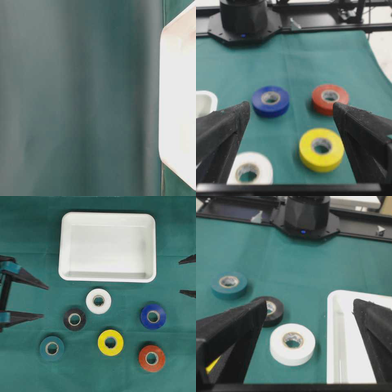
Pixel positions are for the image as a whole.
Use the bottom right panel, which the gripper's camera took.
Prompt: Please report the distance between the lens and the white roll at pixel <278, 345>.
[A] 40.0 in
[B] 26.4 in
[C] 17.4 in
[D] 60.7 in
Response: C

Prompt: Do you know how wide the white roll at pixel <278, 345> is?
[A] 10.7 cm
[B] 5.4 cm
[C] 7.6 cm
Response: C

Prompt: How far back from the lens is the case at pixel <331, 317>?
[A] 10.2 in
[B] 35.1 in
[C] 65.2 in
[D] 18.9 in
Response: D

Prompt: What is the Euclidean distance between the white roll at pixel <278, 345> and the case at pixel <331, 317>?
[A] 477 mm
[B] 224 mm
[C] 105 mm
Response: C

